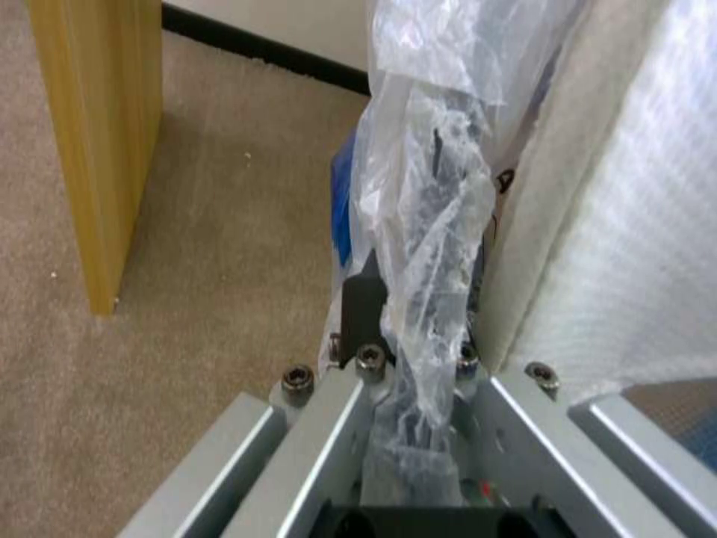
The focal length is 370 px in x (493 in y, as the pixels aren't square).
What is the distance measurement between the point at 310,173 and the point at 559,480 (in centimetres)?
83.2

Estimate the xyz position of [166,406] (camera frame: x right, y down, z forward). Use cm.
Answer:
(-26.7, 14.2, 50.5)

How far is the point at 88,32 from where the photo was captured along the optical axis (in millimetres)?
394

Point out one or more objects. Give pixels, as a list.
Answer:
- crinkly bag (426, 247)

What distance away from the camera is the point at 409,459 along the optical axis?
89mm

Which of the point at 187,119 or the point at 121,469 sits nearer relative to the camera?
the point at 121,469

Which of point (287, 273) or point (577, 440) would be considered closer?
point (577, 440)

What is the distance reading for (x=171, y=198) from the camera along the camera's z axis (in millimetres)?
687

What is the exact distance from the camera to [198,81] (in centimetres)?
87.2

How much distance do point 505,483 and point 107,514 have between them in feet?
1.65

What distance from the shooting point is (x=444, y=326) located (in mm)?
92

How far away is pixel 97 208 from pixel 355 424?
530 millimetres

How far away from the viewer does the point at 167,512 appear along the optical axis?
0.192 ft

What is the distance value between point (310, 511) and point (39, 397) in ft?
1.86

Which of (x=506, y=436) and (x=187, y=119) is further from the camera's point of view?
(x=187, y=119)

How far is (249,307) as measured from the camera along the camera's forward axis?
0.63m

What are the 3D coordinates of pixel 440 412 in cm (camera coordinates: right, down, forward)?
(2.1, 2.6, 8.9)

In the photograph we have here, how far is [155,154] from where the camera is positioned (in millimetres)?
726
